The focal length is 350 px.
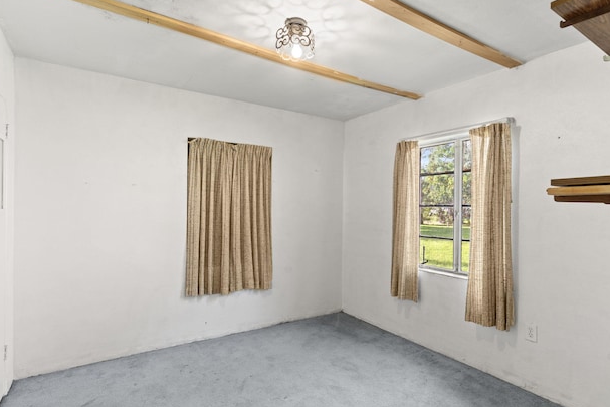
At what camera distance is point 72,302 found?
3.00 meters

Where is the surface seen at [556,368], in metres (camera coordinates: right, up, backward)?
(1.84, -1.21, -2.59)

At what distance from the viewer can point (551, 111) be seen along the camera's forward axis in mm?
2666

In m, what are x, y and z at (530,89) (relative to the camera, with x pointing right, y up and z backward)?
(1.77, 0.89, -2.79)

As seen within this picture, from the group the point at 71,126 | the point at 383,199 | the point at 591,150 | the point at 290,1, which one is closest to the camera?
the point at 290,1

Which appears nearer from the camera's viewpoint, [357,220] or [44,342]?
[44,342]

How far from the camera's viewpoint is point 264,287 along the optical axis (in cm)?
403

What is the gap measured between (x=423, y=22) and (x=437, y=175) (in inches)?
71.3

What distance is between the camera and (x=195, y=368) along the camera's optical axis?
9.88 feet

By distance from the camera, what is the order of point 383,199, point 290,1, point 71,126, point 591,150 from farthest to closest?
point 383,199 > point 71,126 > point 591,150 > point 290,1

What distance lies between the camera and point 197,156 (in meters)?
3.61

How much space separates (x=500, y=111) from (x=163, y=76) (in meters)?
2.97

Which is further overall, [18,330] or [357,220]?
[357,220]

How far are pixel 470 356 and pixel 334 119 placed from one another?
10.2 ft

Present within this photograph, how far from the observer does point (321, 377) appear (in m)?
2.90

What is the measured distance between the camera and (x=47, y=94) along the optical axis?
291 cm

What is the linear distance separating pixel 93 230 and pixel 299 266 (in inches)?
90.5

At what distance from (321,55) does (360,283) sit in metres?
2.82

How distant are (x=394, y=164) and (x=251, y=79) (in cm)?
177

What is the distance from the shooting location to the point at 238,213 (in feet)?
12.6

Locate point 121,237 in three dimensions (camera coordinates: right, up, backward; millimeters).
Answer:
(-1707, -317, -3229)

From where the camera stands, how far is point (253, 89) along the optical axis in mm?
3543

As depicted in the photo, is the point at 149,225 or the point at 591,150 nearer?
the point at 591,150
